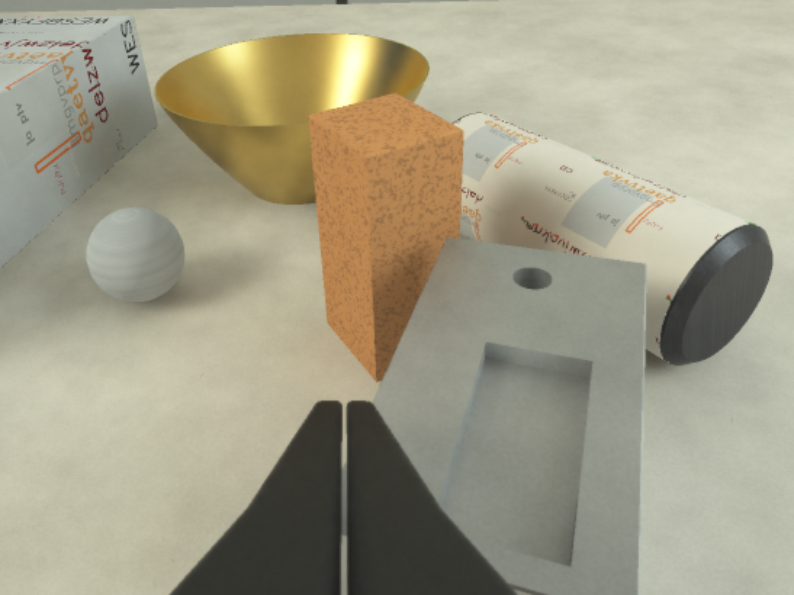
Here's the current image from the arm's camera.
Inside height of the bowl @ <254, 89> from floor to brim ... 5.5 cm
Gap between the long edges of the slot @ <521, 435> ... 2.6 cm
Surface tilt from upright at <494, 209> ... 16°
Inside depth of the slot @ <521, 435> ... 0.5 cm
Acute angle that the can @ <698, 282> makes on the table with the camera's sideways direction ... 54°
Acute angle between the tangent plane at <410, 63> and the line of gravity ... 25°
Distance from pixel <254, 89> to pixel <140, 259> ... 17.0 cm
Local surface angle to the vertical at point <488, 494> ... 90°
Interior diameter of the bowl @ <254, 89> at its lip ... 13.6 cm
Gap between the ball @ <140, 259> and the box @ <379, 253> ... 6.4 cm
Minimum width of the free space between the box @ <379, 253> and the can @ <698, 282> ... 3.6 cm
